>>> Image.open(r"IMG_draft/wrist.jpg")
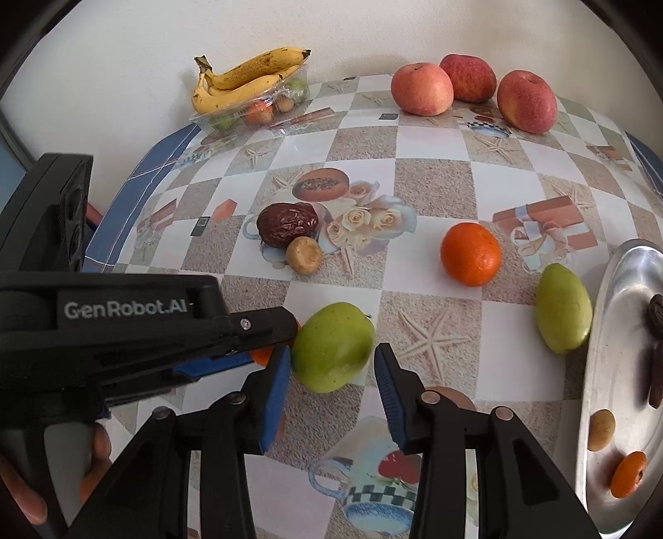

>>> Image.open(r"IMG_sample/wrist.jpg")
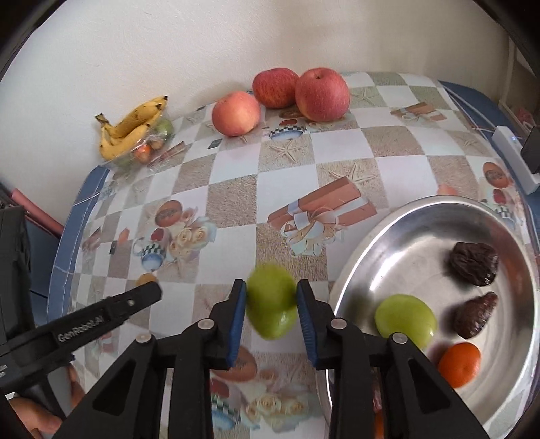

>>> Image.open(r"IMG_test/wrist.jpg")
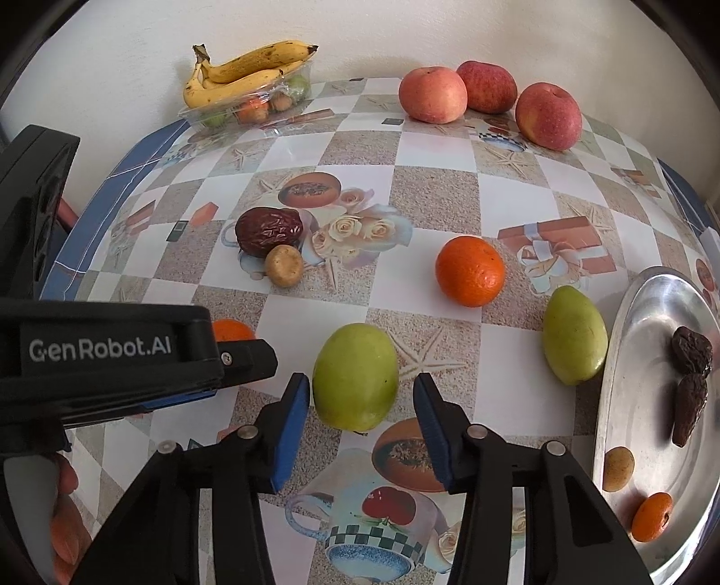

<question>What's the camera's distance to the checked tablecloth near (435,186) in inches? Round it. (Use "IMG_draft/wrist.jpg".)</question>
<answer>7 in, roughly.</answer>
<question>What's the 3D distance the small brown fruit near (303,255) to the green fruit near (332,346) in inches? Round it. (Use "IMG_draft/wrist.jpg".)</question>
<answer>Around 3 in.</answer>
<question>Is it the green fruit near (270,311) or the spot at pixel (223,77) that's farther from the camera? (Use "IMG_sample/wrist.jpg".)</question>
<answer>The spot at pixel (223,77), it's more distant.</answer>
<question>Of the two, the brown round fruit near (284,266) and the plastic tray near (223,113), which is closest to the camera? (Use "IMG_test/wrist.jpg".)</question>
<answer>the brown round fruit</answer>
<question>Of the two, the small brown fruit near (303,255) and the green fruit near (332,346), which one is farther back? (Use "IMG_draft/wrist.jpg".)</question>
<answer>The small brown fruit is more distant.</answer>
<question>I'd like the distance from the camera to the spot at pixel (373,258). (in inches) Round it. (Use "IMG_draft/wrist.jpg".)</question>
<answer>The depth is 7 in.</answer>
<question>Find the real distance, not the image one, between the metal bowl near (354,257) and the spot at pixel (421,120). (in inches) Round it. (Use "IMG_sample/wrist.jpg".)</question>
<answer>Around 10 in.</answer>
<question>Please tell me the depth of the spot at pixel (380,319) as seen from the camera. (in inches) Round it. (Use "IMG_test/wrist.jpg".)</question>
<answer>Its depth is about 6 in.</answer>
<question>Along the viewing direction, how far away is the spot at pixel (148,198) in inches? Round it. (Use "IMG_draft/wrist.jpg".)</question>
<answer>About 13 in.</answer>
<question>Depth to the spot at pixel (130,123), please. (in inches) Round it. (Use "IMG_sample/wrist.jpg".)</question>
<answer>It's 12 in away.</answer>
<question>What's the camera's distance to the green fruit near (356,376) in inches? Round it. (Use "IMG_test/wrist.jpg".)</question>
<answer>Maybe 4 in.</answer>
